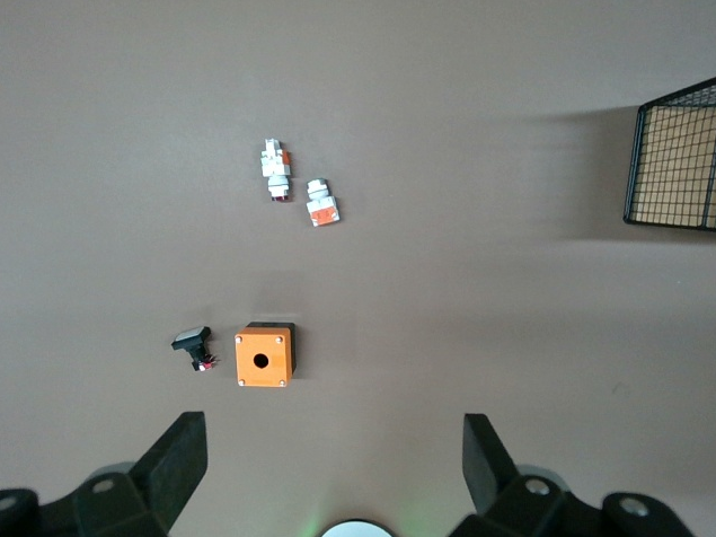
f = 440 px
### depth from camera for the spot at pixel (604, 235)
Depth: 60.9 centimetres.

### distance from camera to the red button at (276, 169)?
Roughly 60.2 centimetres.

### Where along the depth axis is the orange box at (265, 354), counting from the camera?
61.1 centimetres from the camera.

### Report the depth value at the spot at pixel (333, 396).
Close to 68.0 centimetres.

